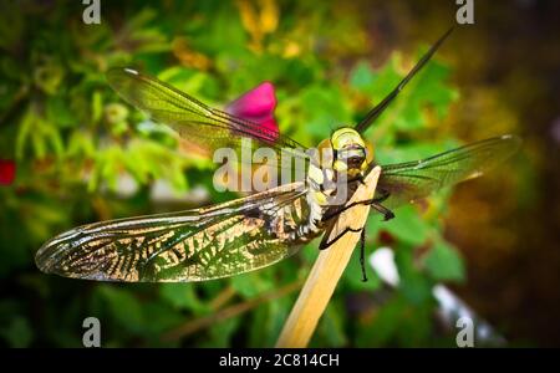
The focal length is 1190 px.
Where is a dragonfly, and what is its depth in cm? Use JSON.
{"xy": [253, 213], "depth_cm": 23.1}
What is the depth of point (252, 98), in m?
0.27
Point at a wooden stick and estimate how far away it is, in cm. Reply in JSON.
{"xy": [327, 270], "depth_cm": 22.2}
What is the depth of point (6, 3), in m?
0.29
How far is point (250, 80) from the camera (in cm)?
31.3
